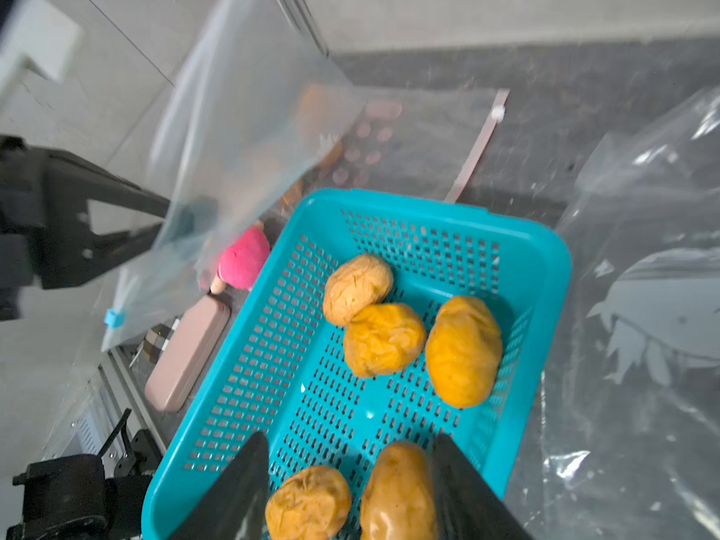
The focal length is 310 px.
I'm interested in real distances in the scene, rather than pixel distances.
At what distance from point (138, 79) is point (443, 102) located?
1.598ft

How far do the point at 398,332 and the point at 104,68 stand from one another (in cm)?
56.9

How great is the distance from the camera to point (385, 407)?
0.315 metres

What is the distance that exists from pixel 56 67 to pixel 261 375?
28.0cm

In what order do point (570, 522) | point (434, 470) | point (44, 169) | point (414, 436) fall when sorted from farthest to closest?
1. point (414, 436)
2. point (570, 522)
3. point (44, 169)
4. point (434, 470)

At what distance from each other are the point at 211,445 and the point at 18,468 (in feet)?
1.818

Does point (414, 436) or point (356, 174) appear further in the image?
point (356, 174)

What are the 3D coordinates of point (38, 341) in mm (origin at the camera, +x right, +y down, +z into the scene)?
(-547, 114, 506)

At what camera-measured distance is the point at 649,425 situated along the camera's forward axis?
23.3 cm

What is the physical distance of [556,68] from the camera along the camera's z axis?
0.391 metres

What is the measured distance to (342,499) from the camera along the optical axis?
263mm

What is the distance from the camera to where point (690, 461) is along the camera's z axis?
0.717ft

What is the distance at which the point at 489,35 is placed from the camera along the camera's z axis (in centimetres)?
47.4

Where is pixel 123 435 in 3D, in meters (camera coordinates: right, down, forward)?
(-0.354, 0.231, 0.448)

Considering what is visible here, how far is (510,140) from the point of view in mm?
380

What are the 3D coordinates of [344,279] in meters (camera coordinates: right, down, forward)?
(-0.018, 0.010, 0.341)

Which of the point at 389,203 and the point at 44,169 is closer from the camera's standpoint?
the point at 44,169

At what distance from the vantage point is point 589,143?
0.337 metres

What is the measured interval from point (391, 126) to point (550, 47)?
222mm

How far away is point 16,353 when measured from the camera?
1.608ft

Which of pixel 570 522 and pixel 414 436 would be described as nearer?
pixel 570 522

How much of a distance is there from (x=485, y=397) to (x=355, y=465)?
14.9cm

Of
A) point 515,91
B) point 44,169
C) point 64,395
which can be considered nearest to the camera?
point 44,169
